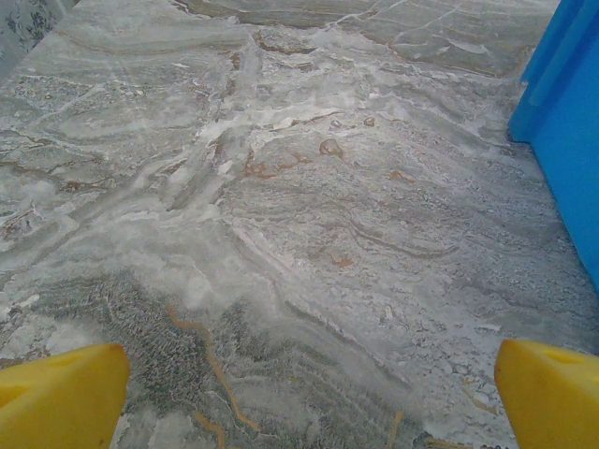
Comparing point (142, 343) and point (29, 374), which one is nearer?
point (29, 374)

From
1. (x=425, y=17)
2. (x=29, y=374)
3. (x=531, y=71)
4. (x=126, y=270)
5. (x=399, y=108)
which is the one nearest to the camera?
(x=29, y=374)

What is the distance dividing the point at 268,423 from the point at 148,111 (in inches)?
7.80

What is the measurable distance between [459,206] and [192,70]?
20.3 centimetres

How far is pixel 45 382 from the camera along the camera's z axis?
71mm

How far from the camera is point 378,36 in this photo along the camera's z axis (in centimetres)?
28.7

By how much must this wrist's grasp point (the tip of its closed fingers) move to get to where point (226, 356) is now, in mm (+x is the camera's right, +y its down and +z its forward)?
(-32, 17, 52)

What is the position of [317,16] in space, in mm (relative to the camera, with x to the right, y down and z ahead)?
(12, -176, 307)

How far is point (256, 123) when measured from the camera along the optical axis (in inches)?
8.93

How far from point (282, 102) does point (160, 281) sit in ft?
0.45

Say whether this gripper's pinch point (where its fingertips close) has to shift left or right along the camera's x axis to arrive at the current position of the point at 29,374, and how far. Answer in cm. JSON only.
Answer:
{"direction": "left", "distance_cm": 5.7}

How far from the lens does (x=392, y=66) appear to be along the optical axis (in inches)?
10.28

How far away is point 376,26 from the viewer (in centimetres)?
29.6

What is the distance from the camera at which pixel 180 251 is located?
0.17 meters

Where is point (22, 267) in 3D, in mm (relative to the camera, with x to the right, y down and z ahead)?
(-131, 20, 169)

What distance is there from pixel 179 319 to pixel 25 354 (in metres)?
0.06

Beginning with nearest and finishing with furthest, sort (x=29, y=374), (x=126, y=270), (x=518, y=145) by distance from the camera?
(x=29, y=374) → (x=126, y=270) → (x=518, y=145)

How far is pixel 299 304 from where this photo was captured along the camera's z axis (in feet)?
0.52

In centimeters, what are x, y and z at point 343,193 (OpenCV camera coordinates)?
(2.0, -1.7, 19.3)

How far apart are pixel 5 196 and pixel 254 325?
156mm

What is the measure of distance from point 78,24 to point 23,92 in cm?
9.4

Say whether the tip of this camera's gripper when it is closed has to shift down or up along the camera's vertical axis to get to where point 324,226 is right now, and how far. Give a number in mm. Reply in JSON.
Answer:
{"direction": "up", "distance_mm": 34}

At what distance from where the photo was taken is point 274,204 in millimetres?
189

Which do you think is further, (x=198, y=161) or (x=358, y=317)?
(x=198, y=161)

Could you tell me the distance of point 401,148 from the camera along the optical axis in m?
0.21

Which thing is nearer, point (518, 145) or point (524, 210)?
point (524, 210)

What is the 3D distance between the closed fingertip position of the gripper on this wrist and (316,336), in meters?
0.06
